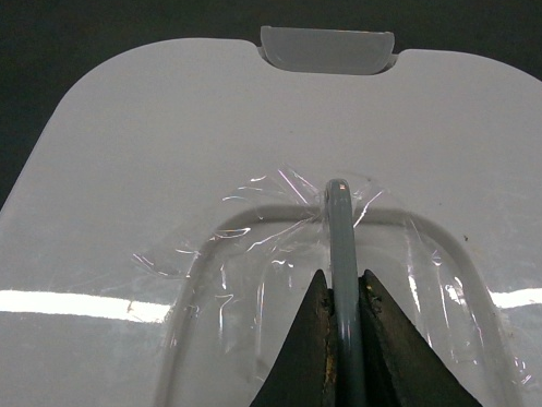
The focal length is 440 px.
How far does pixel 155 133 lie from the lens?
0.164 m

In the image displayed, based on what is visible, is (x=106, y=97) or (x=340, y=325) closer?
(x=340, y=325)

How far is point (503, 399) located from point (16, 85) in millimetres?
549

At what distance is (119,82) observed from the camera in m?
0.183

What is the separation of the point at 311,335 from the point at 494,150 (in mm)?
119

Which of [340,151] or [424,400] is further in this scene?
[340,151]

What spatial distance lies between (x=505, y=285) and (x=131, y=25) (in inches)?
22.75

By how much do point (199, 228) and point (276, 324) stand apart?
0.126ft

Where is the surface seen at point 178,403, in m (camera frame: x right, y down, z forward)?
(-0.023, 0.050, 0.113)

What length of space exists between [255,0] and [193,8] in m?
0.088

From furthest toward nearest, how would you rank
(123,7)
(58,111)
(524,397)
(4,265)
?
(123,7), (58,111), (4,265), (524,397)

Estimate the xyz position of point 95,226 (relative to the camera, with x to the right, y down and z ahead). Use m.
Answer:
(-0.054, 0.007, 0.140)

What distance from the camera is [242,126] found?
0.537ft

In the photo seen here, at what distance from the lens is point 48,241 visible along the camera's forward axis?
0.451ft

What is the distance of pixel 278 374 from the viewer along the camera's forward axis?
0.070 metres

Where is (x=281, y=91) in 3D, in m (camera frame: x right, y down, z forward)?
(0.004, -0.045, 0.174)

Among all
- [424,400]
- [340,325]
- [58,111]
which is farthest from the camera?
[58,111]

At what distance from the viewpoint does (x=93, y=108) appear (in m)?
0.173

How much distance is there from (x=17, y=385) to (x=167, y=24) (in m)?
0.550

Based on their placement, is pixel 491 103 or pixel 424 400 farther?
pixel 491 103

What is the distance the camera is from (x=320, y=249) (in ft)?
0.444

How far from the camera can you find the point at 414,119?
6.54 inches

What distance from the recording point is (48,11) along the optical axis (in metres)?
0.599
